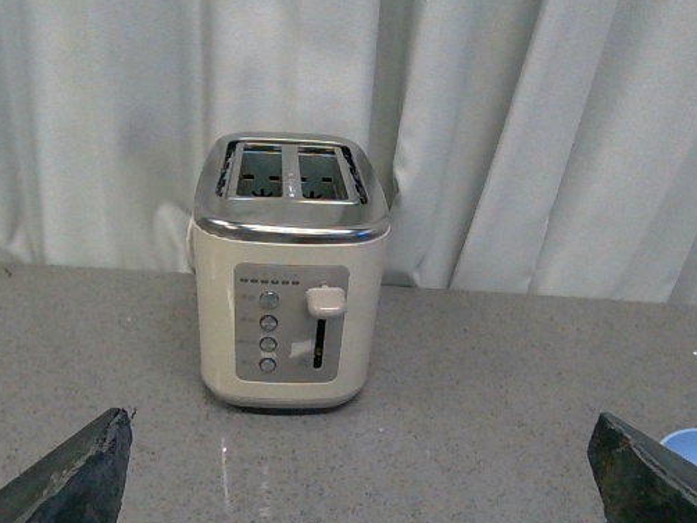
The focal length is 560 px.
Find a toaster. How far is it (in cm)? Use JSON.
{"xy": [290, 225], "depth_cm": 38.9}
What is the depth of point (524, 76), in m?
0.55
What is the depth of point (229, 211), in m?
0.40
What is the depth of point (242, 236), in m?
0.39
